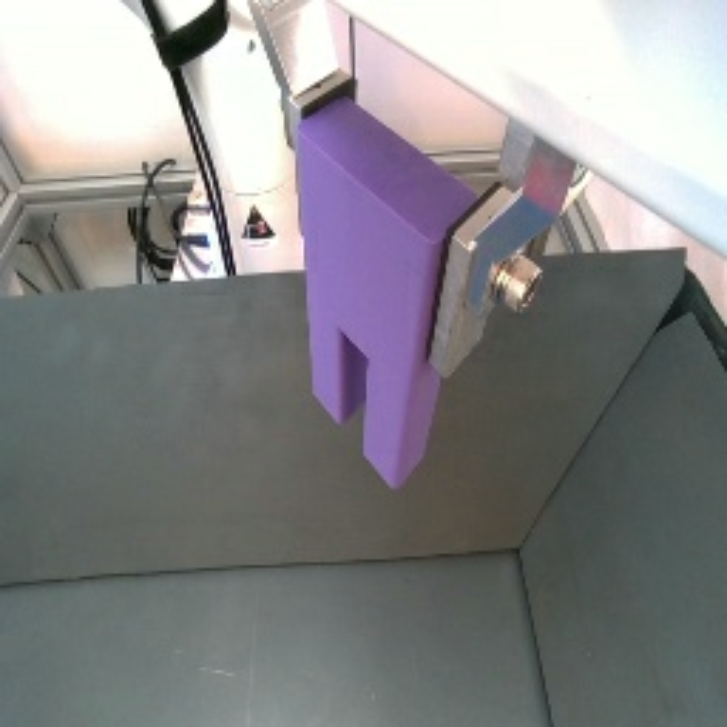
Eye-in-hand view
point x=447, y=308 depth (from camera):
12 cm
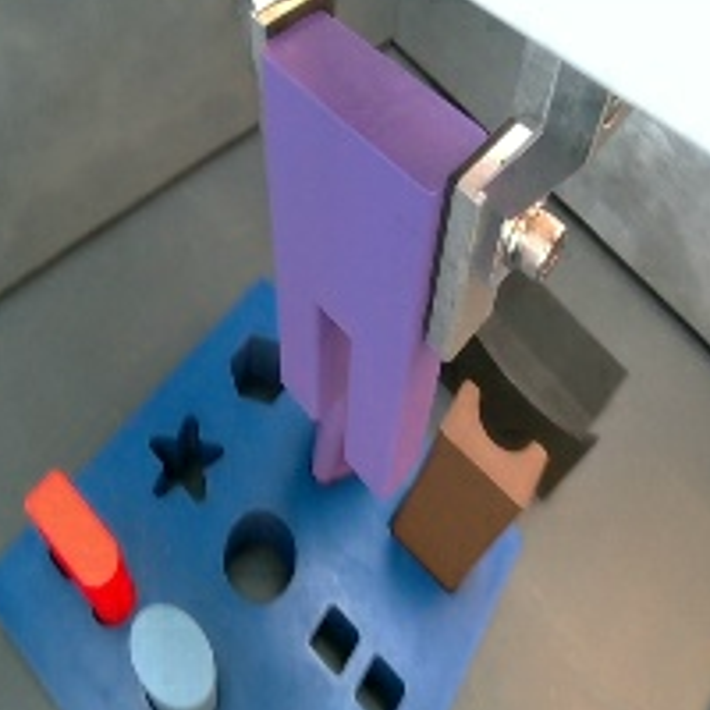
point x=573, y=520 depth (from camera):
43 cm
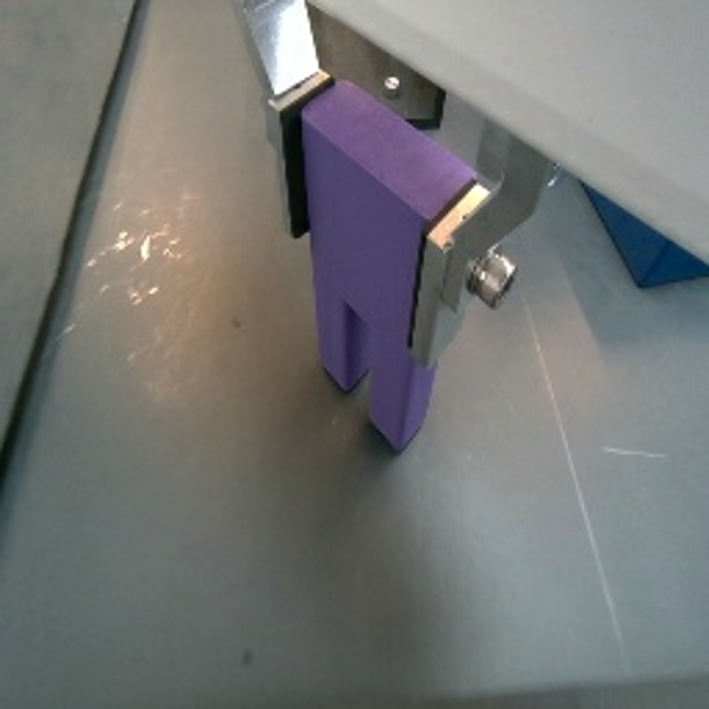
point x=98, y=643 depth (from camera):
16 cm
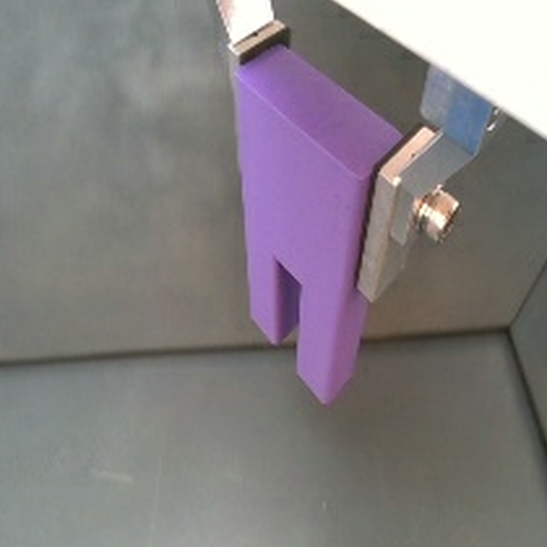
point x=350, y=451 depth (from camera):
26 cm
